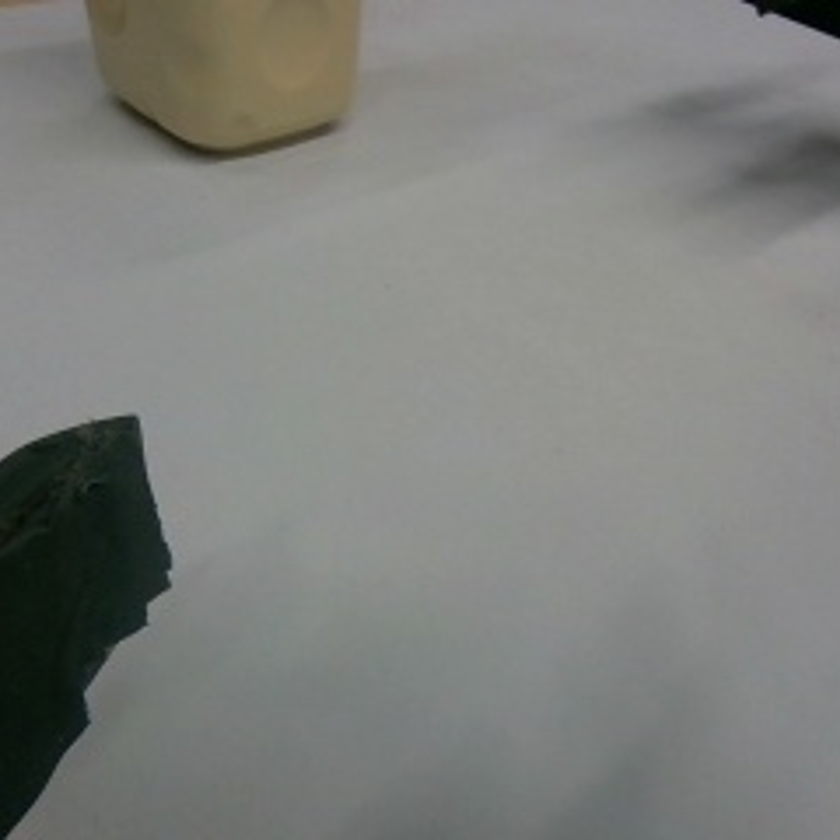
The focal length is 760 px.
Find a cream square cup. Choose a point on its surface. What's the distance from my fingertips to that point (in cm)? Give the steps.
Where the fingertips would meet: at (519, 471), depth: about 11.4 cm
Cream square cup: at (236, 68), depth: about 26.1 cm
Forward = object depth - fingertip depth = 26.1 - 11.4 = 14.7 cm
Right of the fingertips: about -8.5 cm
Down from the fingertips: about -12.9 cm
Distance = sqrt(forward^2 + right^2 + down^2) = sqrt(14.7^2 + (-8.5)^2 + (-12.9)^2) = 21.3 cm
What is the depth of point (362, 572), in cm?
16.8
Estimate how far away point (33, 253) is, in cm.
23.0
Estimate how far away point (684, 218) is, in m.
0.310
